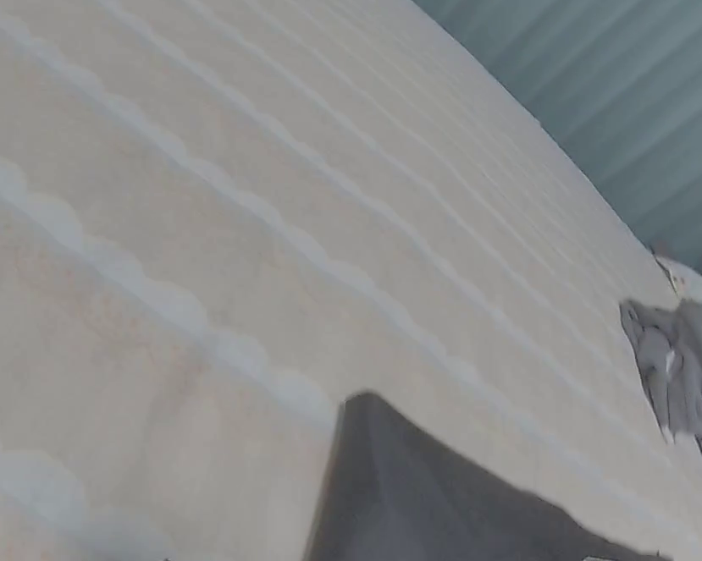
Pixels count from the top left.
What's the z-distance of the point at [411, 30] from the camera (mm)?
759

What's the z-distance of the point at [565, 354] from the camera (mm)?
339

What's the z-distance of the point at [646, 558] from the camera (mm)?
230

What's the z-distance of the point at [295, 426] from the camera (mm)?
155

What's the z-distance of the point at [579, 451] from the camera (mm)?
266

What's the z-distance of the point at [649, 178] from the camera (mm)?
1399

